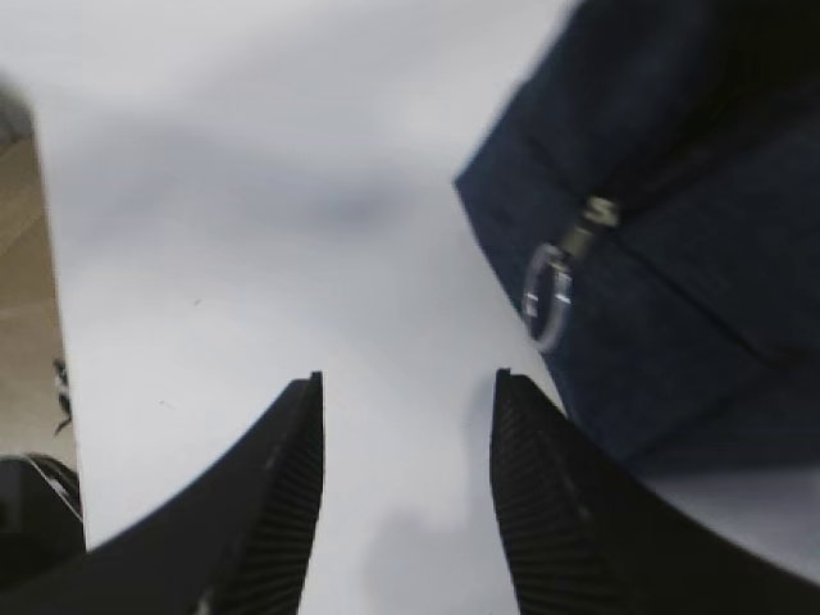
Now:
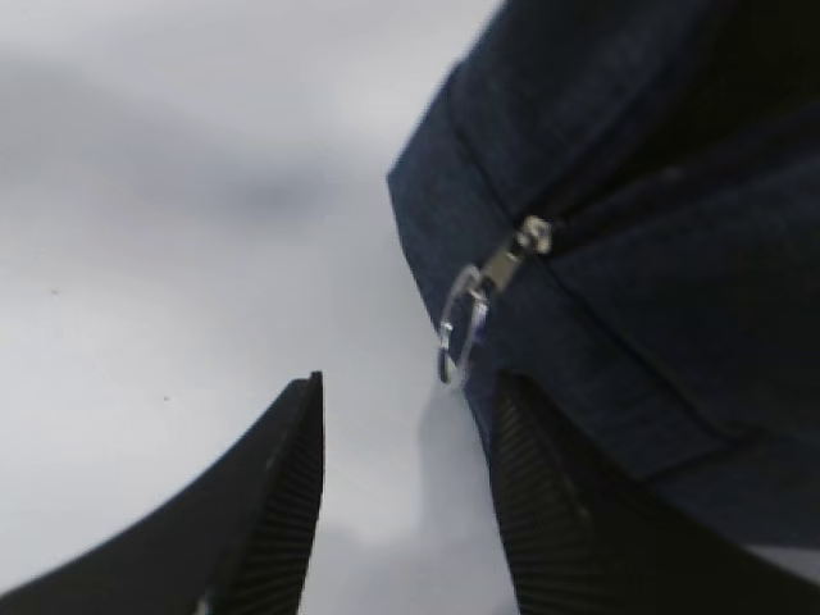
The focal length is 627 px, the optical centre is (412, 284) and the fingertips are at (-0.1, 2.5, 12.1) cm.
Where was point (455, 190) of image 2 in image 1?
[526, 185]
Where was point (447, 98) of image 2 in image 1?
[516, 113]
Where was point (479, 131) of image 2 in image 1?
[547, 136]
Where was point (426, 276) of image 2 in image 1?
[501, 258]
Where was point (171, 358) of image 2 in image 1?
[283, 347]
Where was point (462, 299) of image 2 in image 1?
[542, 272]
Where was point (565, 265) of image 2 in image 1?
[630, 234]
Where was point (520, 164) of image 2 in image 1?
[582, 157]
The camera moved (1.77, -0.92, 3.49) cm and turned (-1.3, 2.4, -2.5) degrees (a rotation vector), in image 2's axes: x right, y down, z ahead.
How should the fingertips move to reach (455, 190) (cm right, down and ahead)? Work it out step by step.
Same point in image 1: (526, 185)
Lens distortion: small
Corrected for the turn = (526, 185) rotated by (1.3, -2.4, 2.5) degrees = (504, 176)
Parallax in x = 504 − 455 = 49 px
Pixels from centre = 504 − 412 = 92 px
Depth = (focal length × move right − pixels from centre × move ahead) / parallax = (627 × 1.77 − 92 × 3.49) / 49 = (1109.79 − 321.08) / 49 = 788.71 / 49 = 16.1 cm
Right of the camera = (x − centre x) × depth / focal length = (455 − 412) × 16.1 / 627 = 1.1 cm
Down from the camera = (y − centre y) × depth / focal length = (190 − 284) × 16.1 / 627 = -2.4 cm
From the fingertips = (right, down, depth) − fingertips = (1.1, -2.4, 16.1) − (-0.1, 2.5, 12.1) = (1.2, -4.9, 4.0) cm
Would the fingertips close on that exact spot? no
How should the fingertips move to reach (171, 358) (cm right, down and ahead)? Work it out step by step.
Same point in image 1: (283, 347)
Lens distortion: small
Corrected for the turn = (283, 347) rotated by (1.3, -2.4, 2.5) degrees = (253, 327)
Parallax in x = 253 − 171 = 82 px
Pixels from centre = 253 − 412 = -159 px
Depth = (focal length × move right − pixels from centre × move ahead) / parallax = (627 × 1.77 − (-159) × 3.49) / 82 = (1109.79 − (-554.91)) / 82 = 1664.7 / 82 = 20.3 cm
Right of the camera = (x − centre x) × depth / focal length = (171 − 412) × 20.3 / 627 = -7.8 cm
Down from the camera = (y − centre y) × depth / focal length = (358 − 284) × 20.3 / 627 = 2.4 cm
From the fingertips = (right, down, depth) − fingertips = (-7.8, 2.4, 20.3) − (-0.1, 2.5, 12.1) = (-7.7, -0.1, 8.2) cm
Would the fingertips close on that exact spot? no
